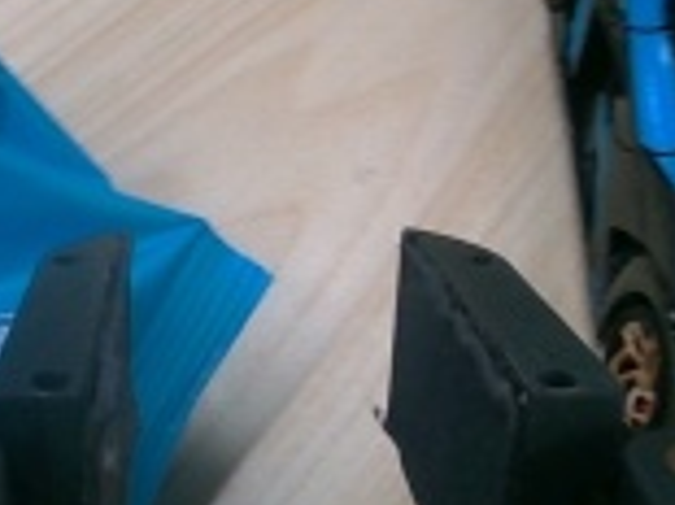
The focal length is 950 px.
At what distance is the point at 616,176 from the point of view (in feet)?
0.525

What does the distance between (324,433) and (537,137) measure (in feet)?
0.236

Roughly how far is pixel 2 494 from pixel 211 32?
0.134m

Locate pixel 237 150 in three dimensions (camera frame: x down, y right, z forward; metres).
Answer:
(-0.018, -0.019, 0.170)

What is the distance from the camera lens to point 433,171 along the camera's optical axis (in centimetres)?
17.4

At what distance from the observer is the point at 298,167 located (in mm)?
170

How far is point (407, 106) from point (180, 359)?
0.296 feet

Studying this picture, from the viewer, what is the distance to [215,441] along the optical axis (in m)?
0.142

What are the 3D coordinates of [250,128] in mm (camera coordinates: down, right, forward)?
(-23, -16, 173)

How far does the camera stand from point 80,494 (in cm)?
7.2

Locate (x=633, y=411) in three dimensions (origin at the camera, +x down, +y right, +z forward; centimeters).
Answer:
(2.3, 4.1, 14.4)

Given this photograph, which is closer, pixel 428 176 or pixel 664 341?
pixel 664 341

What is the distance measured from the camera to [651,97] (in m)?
0.159

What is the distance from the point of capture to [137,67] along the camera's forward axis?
0.577ft

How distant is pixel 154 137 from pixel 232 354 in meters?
0.045

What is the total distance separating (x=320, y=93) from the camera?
0.180 m

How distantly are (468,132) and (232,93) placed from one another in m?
0.044

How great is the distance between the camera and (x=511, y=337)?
0.077 m

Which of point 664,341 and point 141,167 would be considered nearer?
point 664,341

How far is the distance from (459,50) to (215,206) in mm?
61
